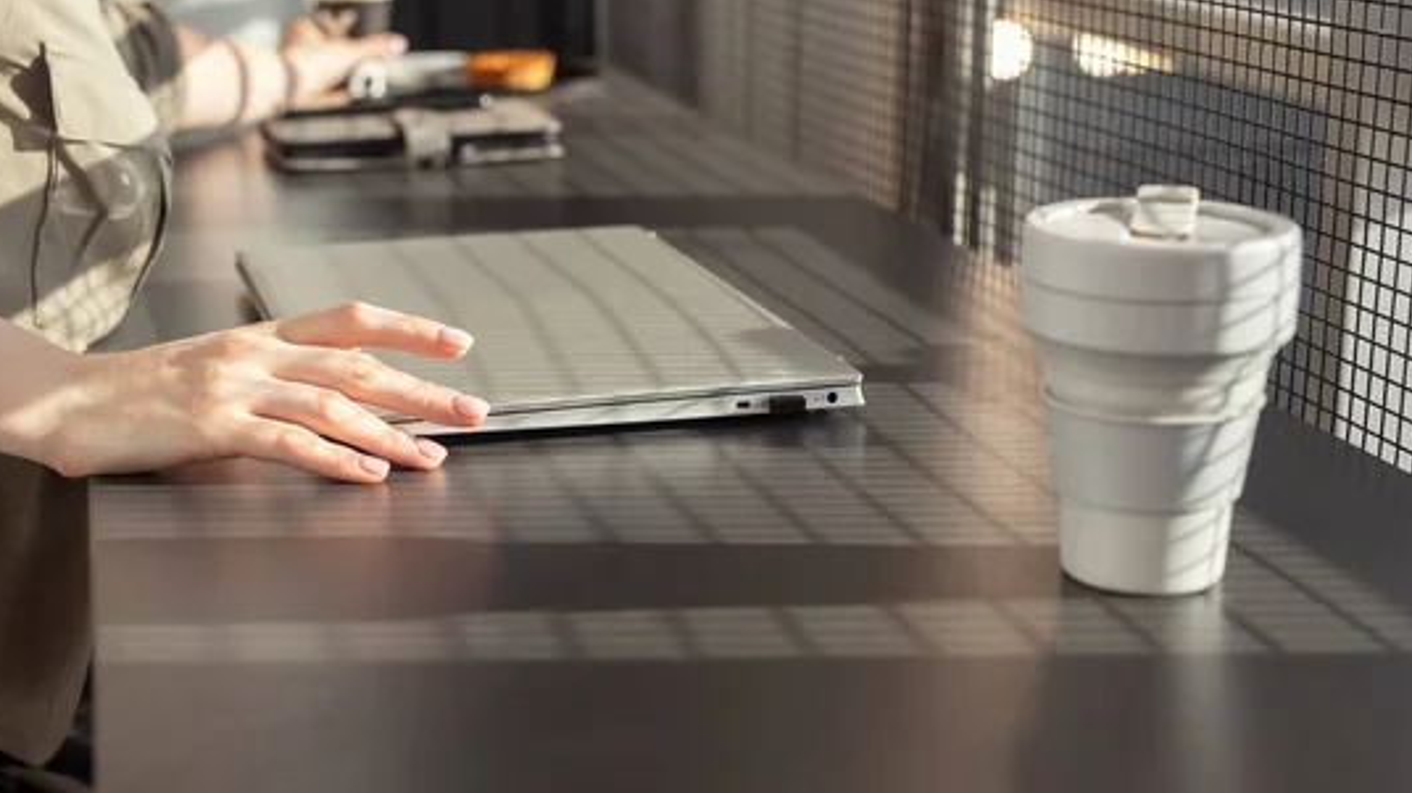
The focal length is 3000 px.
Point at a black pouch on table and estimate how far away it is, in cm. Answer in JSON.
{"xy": [414, 135], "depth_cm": 193.3}
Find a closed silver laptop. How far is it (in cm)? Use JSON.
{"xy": [570, 328], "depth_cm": 140.2}
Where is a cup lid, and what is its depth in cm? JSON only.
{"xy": [1163, 248], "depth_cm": 105.8}
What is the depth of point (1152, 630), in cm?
110.4
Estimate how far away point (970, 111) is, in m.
1.956
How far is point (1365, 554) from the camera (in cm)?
117.7
